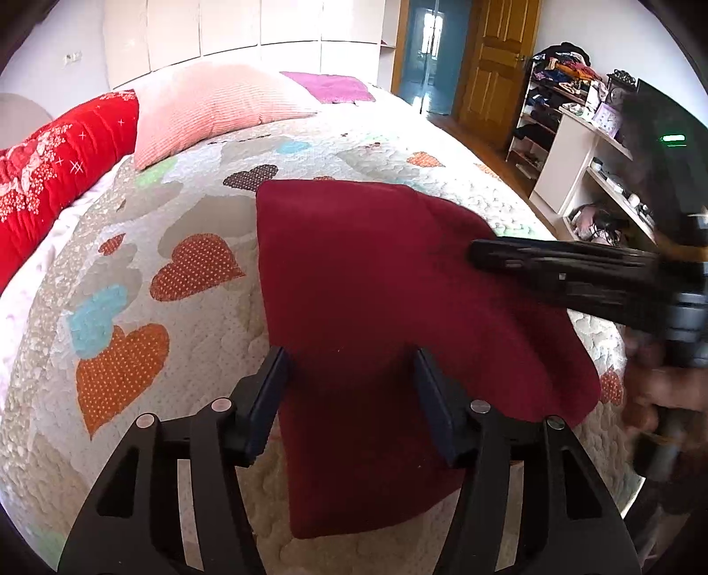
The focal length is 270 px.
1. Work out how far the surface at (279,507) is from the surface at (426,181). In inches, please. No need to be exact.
Around 15 inches.
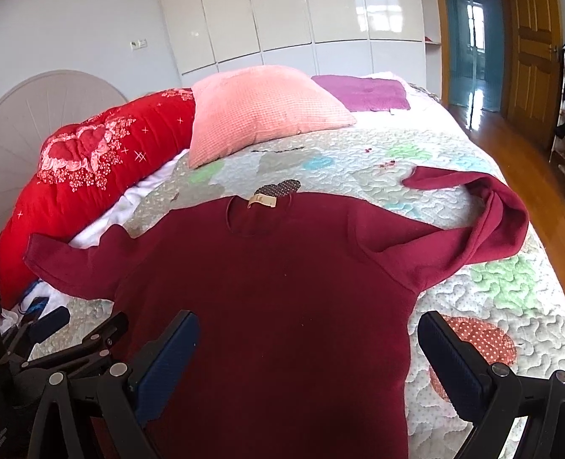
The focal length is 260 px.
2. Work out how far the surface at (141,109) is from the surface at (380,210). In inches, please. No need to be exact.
Around 29 inches.
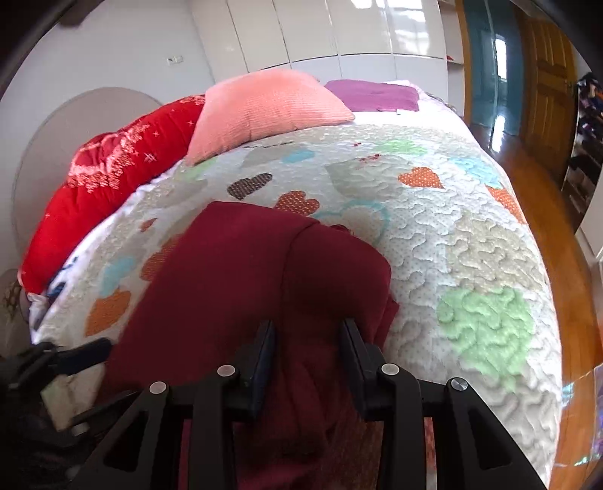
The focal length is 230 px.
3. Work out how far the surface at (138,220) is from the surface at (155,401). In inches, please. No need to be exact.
Around 19 inches.
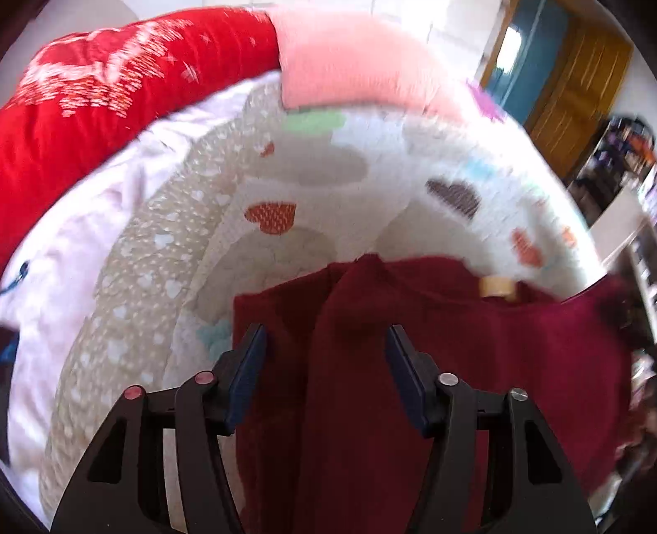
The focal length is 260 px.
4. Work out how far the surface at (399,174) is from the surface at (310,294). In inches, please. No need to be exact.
Around 8 inches.
